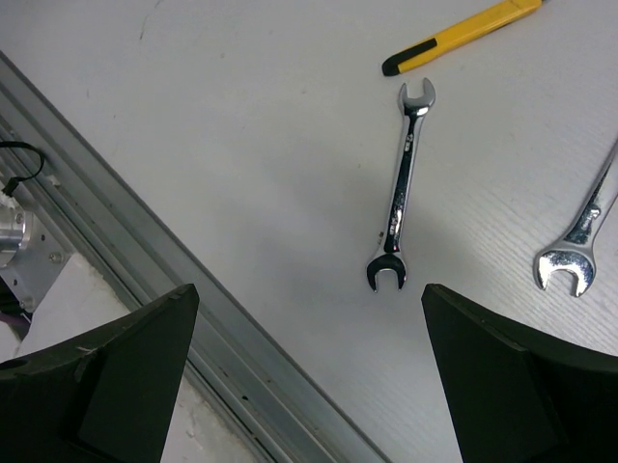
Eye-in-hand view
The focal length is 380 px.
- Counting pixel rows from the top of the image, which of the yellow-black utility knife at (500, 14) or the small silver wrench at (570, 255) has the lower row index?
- The yellow-black utility knife
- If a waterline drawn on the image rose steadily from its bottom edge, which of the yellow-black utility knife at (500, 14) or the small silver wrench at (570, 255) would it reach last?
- The yellow-black utility knife
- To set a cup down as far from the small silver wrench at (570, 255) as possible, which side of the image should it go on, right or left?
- Left
